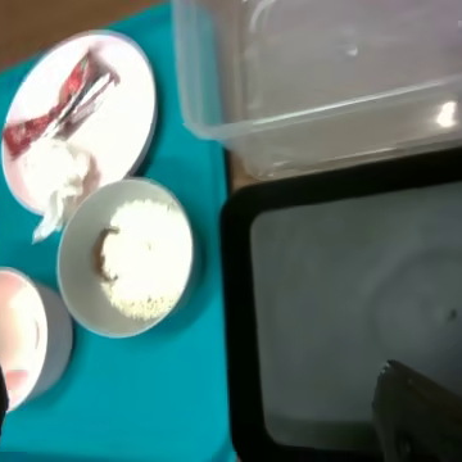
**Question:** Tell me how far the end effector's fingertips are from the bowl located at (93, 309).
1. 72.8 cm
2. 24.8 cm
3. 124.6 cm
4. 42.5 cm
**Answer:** 2

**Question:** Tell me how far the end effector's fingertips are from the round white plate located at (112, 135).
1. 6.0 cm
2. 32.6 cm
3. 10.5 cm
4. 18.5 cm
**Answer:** 2

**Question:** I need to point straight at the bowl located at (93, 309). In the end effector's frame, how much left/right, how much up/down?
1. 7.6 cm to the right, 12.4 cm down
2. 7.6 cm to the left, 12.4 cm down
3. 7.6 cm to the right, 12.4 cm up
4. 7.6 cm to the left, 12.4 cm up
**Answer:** 2

